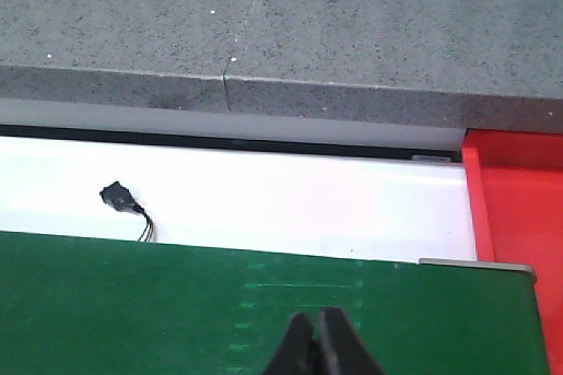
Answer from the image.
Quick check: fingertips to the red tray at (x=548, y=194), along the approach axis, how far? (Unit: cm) 36.6 centimetres
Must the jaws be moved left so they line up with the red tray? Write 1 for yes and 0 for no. 0
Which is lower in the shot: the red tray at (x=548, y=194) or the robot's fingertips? the robot's fingertips
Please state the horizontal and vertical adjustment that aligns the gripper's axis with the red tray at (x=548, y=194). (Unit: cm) 21.5 centimetres to the right; 9.2 centimetres down
